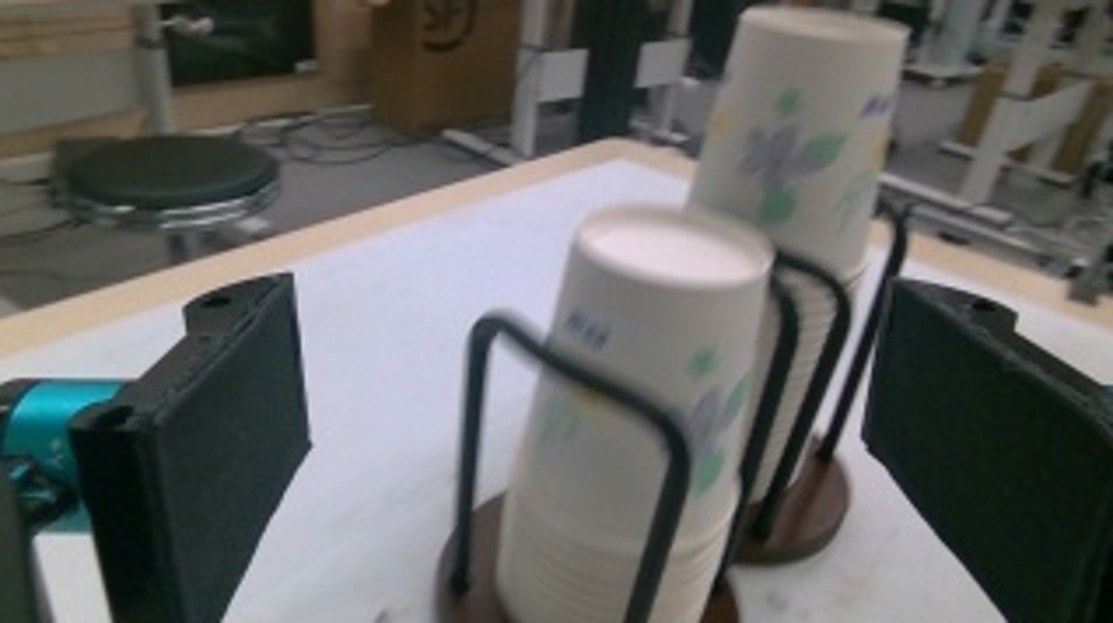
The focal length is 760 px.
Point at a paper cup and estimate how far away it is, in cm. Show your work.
Pixel: (799, 127)
Edges: (715, 114), (882, 153)
Size in the image = sqrt((882 - 715)**2 + (153 - 114)**2) = 171 px
True size ~ 5.6 cm
Distance from the camera = focal length * true size / size in the image = 760 * 5.6 / 171 = 24.9 cm
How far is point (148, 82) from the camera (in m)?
1.771
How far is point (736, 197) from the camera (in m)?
0.259
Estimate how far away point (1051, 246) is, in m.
2.292
